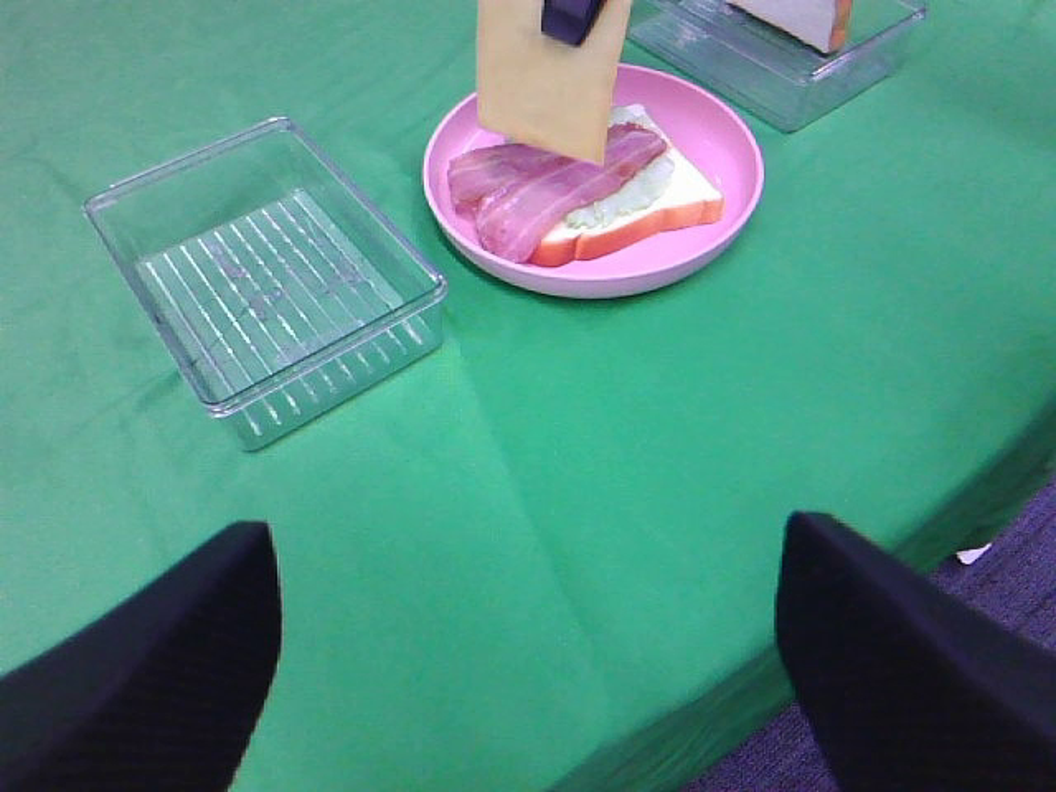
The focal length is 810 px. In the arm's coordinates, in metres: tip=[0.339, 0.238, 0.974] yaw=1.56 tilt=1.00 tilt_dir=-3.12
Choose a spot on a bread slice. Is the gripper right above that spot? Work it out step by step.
Bread slice: at (690, 202)
Spot straight below the gripper: below the picture
Offset right in the picture ≈ 0.097 m
Offset up in the picture ≈ 0.327 m
Picture right, in the arm's axes = (cos(yaw), sin(yaw)) = (cos(1.56), sin(1.56)) = (0.011, 1.000)
Picture up, in the arm's axes = (-sin(yaw), cos(yaw)) = (-1.000, 0.011)
Move = offset right * picture right + offset up * picture up = 0.097 * (0.011, 1.000) + 0.327 * (-1.000, 0.011) = (-0.326, 0.101) m
Goal = tip + move = (0.339, 0.238) + (-0.326, 0.101) = (0.013, 0.339) m
Distance to move = sqrt((-0.326)^2 + 0.101^2) = 0.341 m
Lined up (within 0.02 m)? 0.341 >= 0.02, so no
